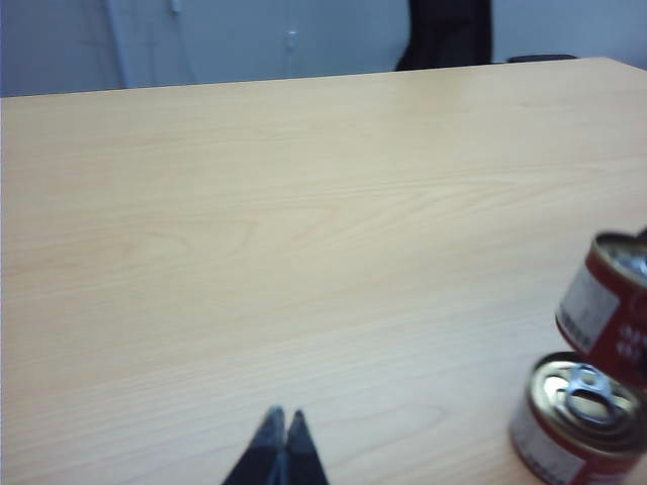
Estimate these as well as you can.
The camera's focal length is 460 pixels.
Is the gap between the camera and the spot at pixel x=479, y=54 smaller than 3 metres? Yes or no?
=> Yes
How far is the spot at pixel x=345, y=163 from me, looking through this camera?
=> 48.5 centimetres
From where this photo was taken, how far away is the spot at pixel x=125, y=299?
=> 30.7 centimetres
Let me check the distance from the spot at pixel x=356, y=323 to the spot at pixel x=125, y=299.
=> 15.4 centimetres
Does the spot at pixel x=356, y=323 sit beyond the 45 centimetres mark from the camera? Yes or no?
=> No
